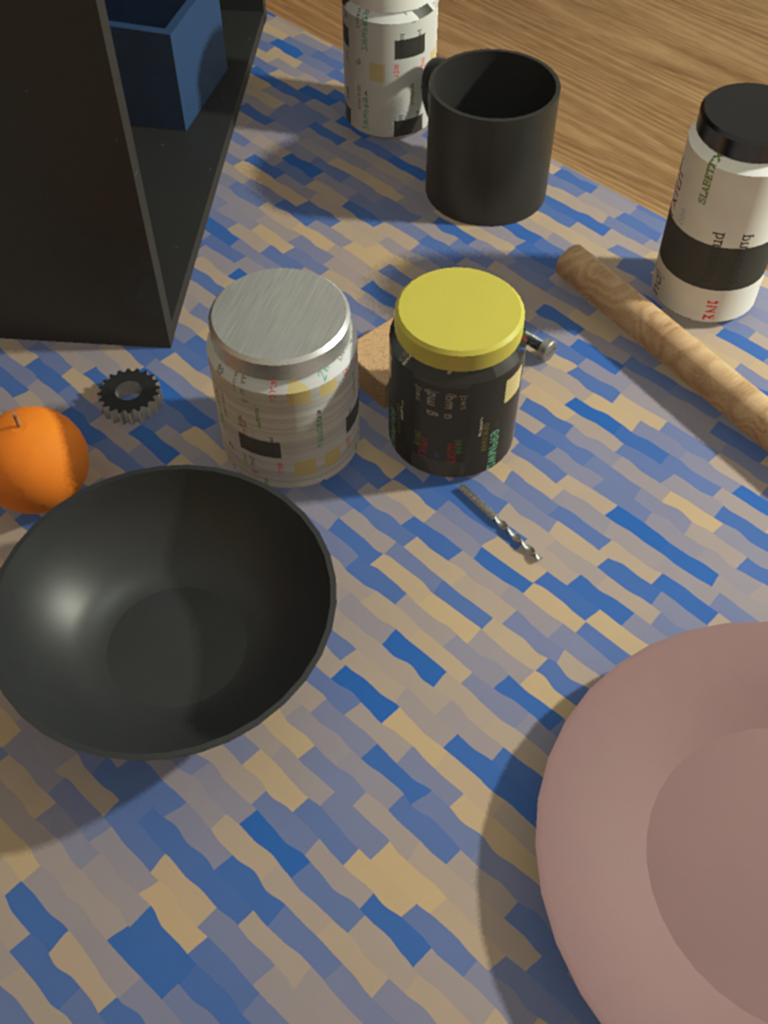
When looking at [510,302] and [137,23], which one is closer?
[510,302]

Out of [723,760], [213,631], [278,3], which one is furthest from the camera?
[278,3]

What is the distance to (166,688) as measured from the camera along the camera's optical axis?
550 mm

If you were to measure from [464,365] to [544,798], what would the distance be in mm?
221

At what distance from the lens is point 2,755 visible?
1.744ft

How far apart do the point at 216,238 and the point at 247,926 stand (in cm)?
48.3

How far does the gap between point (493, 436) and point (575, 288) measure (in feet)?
0.561

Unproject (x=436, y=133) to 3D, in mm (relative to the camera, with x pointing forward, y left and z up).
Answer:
(748, -36, 262)

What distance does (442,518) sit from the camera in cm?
62.0

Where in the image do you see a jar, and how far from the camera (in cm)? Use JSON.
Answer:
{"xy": [455, 371], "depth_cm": 56.9}

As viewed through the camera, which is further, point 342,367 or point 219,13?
point 219,13

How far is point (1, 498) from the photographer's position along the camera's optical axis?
1.943ft

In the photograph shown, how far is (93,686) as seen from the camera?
548mm

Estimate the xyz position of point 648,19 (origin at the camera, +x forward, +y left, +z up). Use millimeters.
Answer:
(2271, -556, 1036)

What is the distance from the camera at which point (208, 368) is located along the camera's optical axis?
0.694 meters

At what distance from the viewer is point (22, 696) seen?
50.6 cm

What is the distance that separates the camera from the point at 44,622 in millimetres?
553

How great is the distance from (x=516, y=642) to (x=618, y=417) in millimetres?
177
